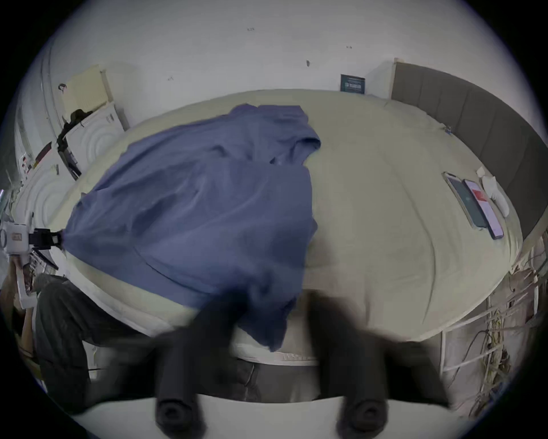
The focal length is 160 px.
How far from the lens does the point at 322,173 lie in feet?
0.76

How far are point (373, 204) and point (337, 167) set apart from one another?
8.4cm

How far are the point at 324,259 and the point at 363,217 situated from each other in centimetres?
7.7

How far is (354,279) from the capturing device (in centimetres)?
14.1

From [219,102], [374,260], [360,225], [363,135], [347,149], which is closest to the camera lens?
[374,260]

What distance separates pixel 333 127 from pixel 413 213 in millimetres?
263

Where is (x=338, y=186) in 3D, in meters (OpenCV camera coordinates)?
(0.089, -0.046, 0.212)

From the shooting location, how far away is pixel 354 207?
0.19m

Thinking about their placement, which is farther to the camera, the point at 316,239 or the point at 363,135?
the point at 363,135

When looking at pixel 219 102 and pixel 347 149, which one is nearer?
pixel 347 149

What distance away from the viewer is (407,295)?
0.12 meters

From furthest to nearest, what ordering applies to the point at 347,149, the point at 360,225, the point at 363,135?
the point at 363,135 → the point at 347,149 → the point at 360,225

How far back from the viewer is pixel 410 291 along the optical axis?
12.3cm

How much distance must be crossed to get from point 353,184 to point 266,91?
923 millimetres

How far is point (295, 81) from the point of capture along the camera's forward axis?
80.6 cm

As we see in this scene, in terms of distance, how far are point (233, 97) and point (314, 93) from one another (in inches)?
17.81

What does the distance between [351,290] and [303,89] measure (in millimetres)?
1088

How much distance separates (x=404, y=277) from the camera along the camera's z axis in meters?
0.13

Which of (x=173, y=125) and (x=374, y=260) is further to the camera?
(x=173, y=125)

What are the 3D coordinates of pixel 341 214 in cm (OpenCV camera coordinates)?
(8.2, -0.6, 18.6)

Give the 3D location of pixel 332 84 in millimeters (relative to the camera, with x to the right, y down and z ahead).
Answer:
(391, -902, 790)

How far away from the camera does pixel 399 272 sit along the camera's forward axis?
137 mm

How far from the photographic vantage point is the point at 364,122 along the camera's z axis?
0.35 m
